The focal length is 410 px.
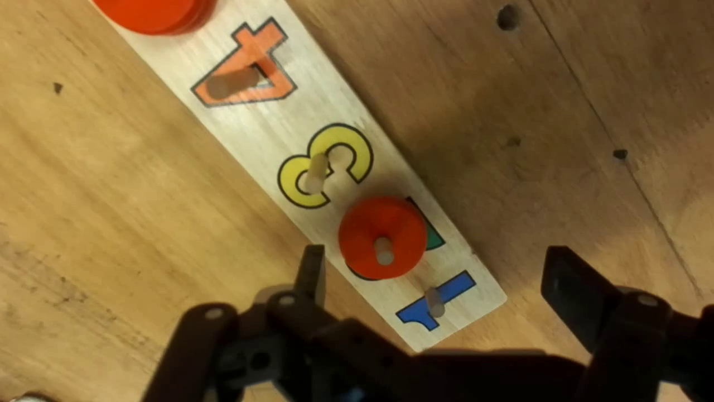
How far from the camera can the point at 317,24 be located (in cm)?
15.6

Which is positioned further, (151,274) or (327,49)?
(151,274)

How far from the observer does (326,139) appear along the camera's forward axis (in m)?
0.170

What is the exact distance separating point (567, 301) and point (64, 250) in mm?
215

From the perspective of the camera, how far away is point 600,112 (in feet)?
0.561

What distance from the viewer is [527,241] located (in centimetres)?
19.4

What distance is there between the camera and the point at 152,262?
7.65 inches

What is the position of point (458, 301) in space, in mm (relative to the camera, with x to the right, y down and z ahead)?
(49, 48, 203)

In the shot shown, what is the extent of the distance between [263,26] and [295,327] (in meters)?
0.112

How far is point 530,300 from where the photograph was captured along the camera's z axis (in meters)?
0.207

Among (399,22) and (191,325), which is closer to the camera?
(191,325)

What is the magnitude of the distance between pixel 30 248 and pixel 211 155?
0.100 metres

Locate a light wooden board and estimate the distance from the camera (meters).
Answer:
[268, 130], 0.169 meters

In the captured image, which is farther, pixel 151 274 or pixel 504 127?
pixel 151 274

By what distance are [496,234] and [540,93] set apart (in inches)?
2.57

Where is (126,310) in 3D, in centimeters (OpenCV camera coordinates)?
(-11.6, 5.3, 20.5)

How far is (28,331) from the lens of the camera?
0.209 meters

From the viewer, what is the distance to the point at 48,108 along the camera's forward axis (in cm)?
16.6
